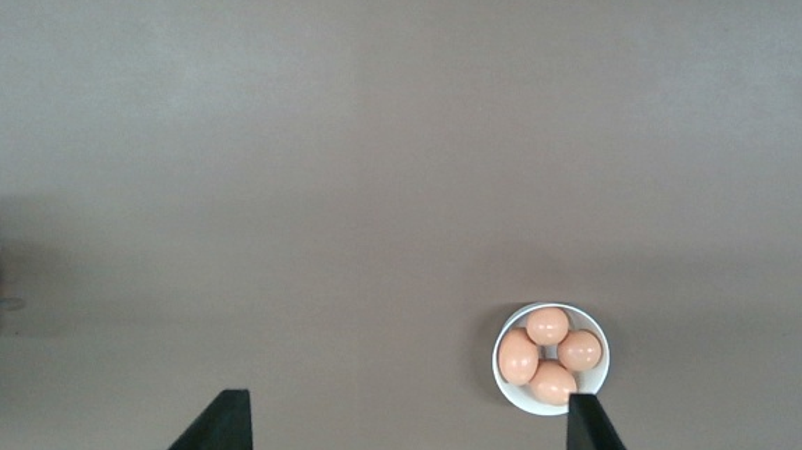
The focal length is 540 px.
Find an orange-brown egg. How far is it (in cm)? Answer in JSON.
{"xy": [553, 383], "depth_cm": 52.4}
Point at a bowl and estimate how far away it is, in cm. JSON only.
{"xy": [590, 381], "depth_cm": 54.9}
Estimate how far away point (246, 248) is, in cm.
56.7
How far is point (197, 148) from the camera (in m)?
0.553
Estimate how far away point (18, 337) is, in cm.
57.6
